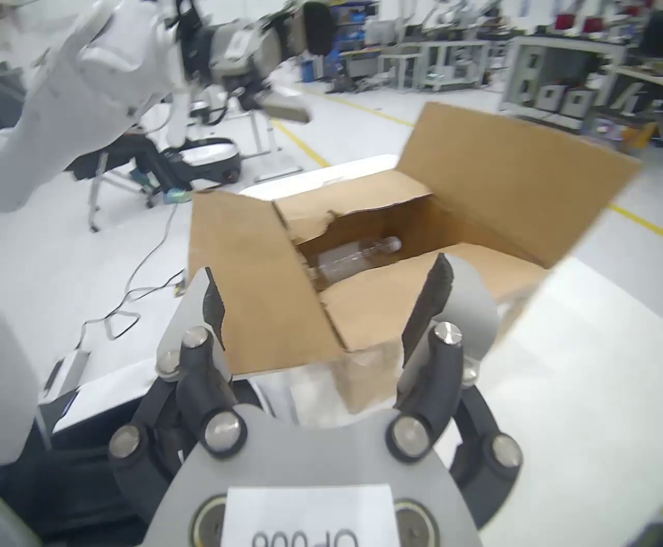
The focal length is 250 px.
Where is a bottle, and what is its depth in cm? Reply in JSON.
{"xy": [342, 262], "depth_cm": 46.0}
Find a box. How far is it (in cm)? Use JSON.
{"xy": [498, 192], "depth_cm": 31.2}
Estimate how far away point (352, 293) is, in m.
0.269
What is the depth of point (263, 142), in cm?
285.2
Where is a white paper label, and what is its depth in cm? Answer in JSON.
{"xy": [348, 515], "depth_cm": 4.5}
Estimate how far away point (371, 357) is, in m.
0.226
